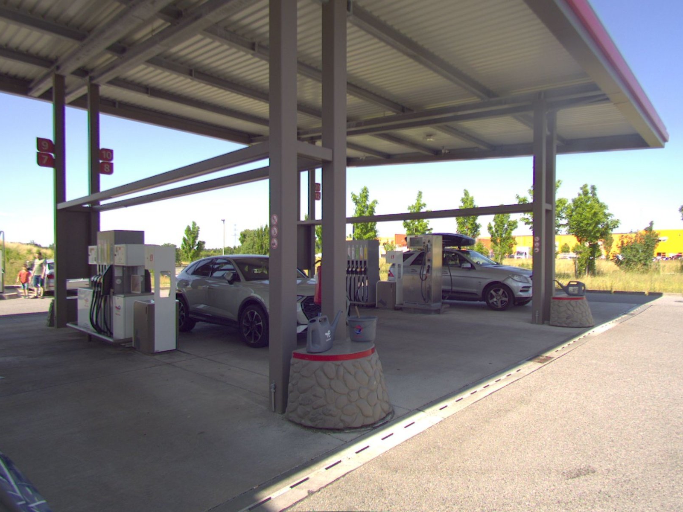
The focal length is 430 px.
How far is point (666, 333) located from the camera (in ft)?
26.0

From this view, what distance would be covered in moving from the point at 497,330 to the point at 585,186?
2070cm

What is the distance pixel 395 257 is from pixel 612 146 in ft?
24.8

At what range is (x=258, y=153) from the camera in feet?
14.2

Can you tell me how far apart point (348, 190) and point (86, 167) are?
27.3 feet

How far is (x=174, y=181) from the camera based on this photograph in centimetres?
573

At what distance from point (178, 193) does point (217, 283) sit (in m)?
1.81

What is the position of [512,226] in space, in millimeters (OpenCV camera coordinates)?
(12858, -2145, 31950)

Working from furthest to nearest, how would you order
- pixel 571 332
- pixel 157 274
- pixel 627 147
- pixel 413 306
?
pixel 627 147
pixel 413 306
pixel 571 332
pixel 157 274

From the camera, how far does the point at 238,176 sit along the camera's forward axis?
568cm

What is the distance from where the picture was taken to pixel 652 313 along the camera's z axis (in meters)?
10.9

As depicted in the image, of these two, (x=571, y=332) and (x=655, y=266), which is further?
(x=655, y=266)

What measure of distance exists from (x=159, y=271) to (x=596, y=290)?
19806 mm

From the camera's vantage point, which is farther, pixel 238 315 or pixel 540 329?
pixel 540 329

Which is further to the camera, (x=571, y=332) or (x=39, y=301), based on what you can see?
(x=39, y=301)

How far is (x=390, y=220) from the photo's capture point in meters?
12.4

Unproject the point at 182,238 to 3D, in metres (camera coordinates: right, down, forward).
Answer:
(-14.72, -1.57, 39.41)

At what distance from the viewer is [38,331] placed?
30.4ft

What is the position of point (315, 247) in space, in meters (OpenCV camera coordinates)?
(-0.92, -0.30, 15.24)

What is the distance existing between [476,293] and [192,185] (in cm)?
840

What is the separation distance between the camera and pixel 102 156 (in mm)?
9943

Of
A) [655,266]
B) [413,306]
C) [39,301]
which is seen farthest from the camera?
[655,266]

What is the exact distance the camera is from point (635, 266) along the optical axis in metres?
28.3
